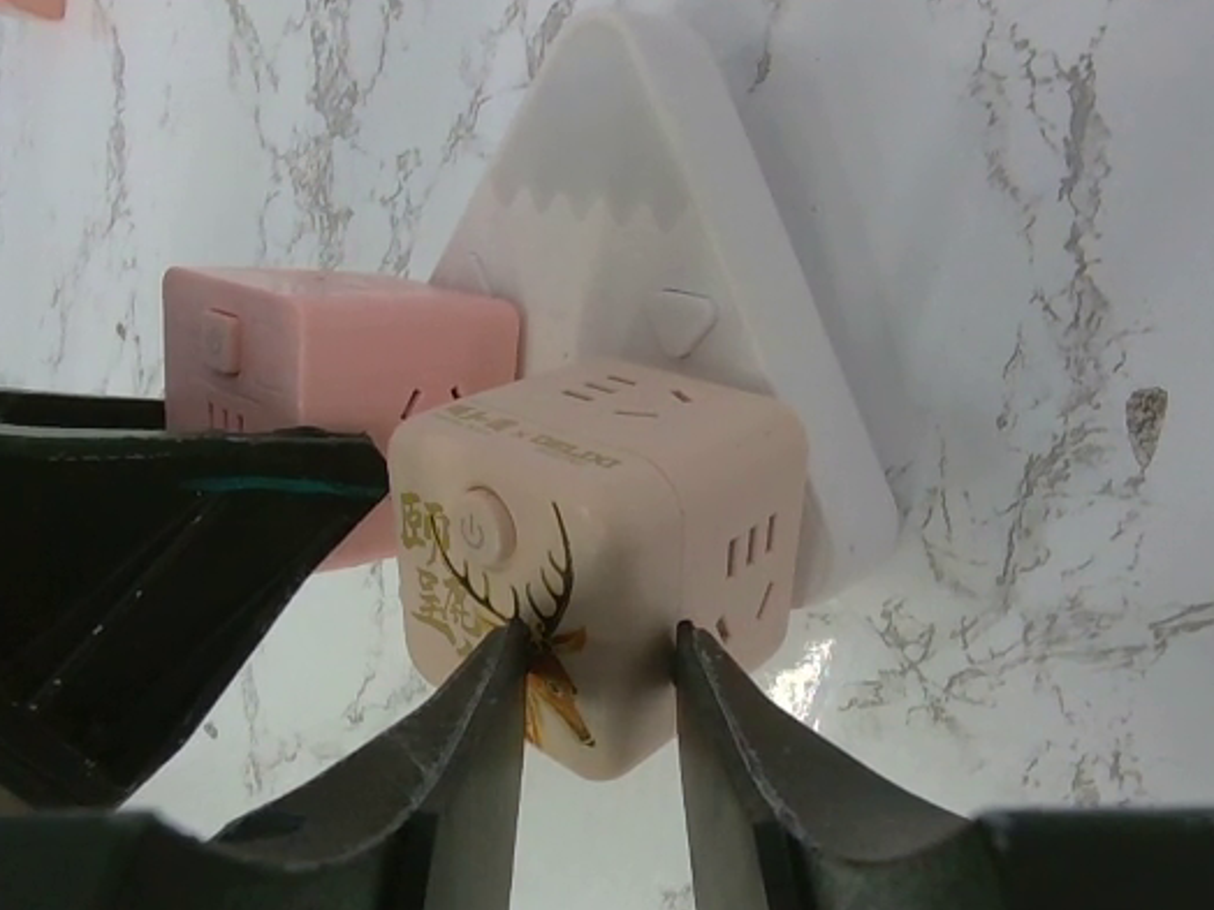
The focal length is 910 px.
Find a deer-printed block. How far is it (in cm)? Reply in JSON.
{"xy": [608, 503], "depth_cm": 13.3}
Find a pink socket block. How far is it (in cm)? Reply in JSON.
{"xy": [269, 348], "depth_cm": 18.0}
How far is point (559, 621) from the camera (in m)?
0.142
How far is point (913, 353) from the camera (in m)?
0.202
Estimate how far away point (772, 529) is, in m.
0.167
